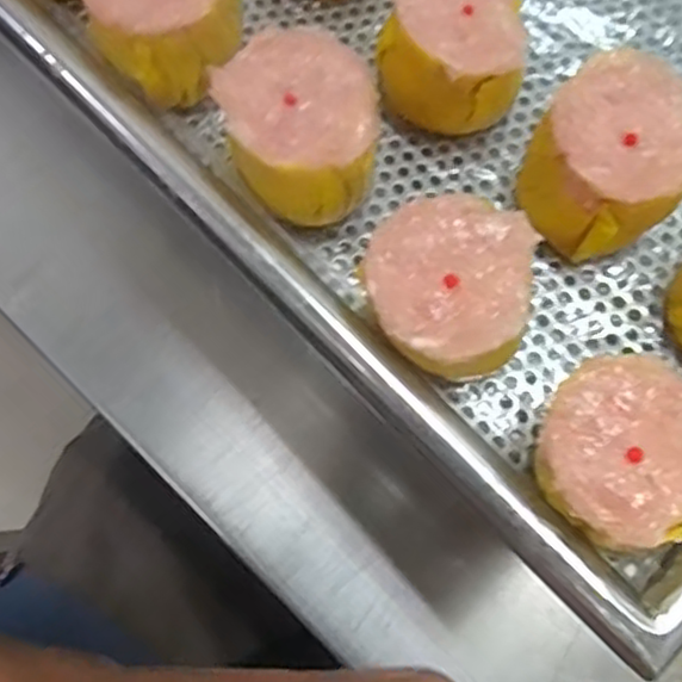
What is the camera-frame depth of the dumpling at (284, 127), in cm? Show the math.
Edges: (297, 26), (297, 226)
True size across the line of sight ≈ 4.7 cm
Size in pixels = 226 - 26 = 200 px
Focal length ≈ 790 px
Distance = focal length × true size / size in pixels = 790 × 4.7 / 200 = 18.6 cm
